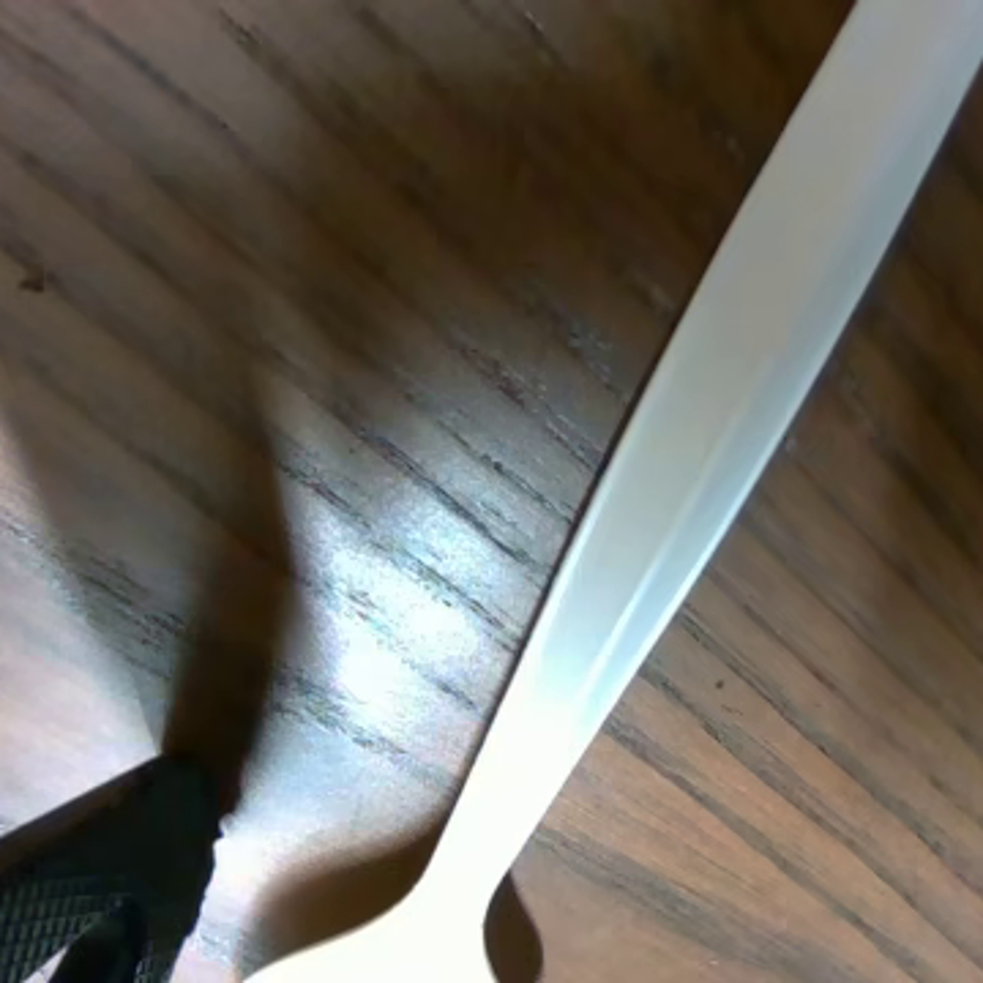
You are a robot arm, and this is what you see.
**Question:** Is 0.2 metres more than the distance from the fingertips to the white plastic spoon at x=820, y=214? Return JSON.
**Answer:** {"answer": true}

